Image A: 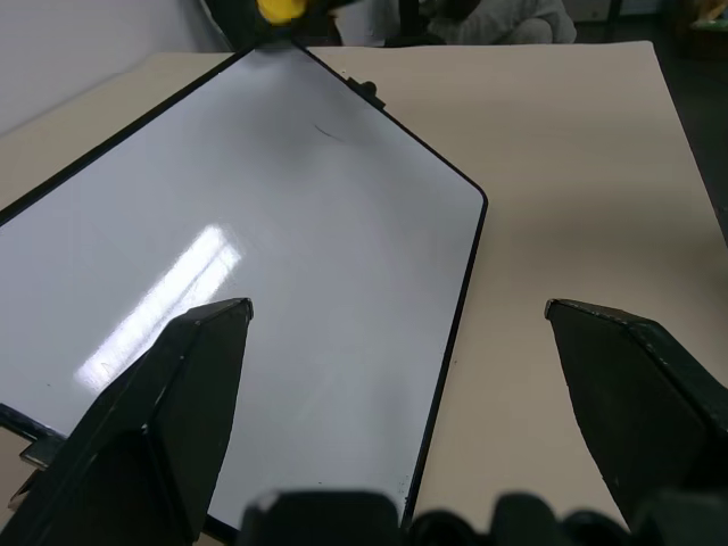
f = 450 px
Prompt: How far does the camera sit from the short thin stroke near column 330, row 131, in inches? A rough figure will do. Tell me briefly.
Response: Roughly 11 inches from the viewpoint.

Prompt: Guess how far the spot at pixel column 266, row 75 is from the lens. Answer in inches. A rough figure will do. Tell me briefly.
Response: That's 10 inches.

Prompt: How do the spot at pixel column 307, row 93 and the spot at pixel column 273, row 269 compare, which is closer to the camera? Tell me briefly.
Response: Looks like the spot at pixel column 273, row 269.

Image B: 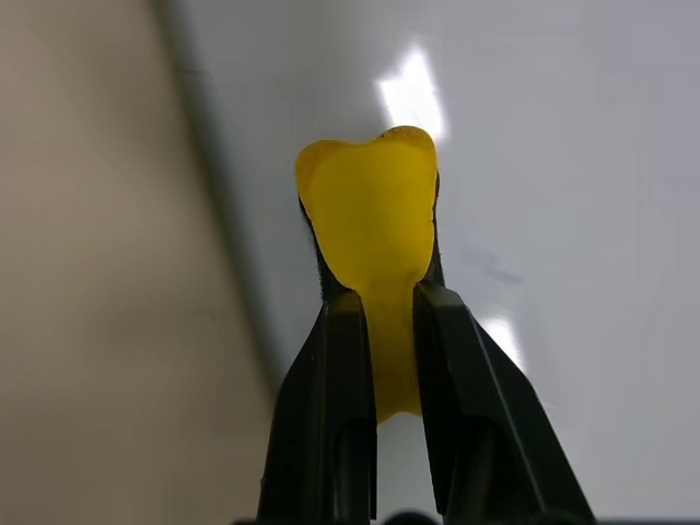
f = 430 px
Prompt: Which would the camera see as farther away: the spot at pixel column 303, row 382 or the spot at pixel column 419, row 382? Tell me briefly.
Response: The spot at pixel column 419, row 382, by depth.

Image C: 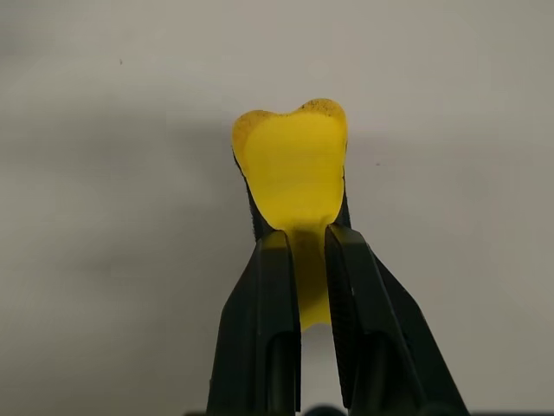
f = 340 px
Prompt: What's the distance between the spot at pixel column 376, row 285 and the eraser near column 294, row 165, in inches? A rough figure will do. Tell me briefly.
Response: Around 2 inches.

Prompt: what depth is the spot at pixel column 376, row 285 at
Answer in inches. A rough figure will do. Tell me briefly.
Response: Estimated at 3 inches.

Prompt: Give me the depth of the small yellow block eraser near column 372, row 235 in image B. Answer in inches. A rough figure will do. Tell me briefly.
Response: Roughly 4 inches from the viewpoint.

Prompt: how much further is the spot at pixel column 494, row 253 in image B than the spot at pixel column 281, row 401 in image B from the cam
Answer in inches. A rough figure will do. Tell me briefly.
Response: By about 3 inches.

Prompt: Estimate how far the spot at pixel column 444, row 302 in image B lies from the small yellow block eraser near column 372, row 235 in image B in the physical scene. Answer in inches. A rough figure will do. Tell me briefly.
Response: roughly 1 inch

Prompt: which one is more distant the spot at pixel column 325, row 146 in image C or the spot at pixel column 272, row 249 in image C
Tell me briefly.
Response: It's the spot at pixel column 325, row 146 in image C.

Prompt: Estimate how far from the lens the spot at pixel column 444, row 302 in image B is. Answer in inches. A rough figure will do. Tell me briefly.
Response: The depth is 3 inches.

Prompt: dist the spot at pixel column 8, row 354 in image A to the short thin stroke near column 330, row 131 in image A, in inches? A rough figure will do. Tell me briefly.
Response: About 8 inches, straight-line.

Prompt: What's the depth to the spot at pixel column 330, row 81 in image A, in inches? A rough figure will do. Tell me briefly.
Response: Its depth is about 12 inches.

